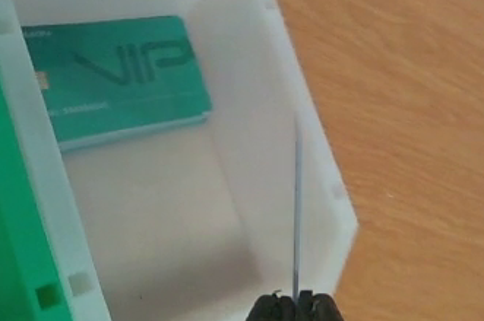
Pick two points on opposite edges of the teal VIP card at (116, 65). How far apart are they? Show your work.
Physical size ≈ 5.5 cm
Edges: (107, 22), (132, 135)
Size in the image = √((132 - 107)² + (135 - 22)²) = 116 px
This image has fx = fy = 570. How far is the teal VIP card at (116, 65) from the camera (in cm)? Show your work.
Depth = focal length × physical size / size in the image = 570 × 5.5 / 116 = 27.0 cm
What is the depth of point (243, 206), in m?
0.295
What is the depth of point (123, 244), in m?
0.263
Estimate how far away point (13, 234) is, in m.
0.174
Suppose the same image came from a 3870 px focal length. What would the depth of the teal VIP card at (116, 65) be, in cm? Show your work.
Depth = focal length × physical size / size in the image = 3870 × 5.5 / 116 = 183.5 cm
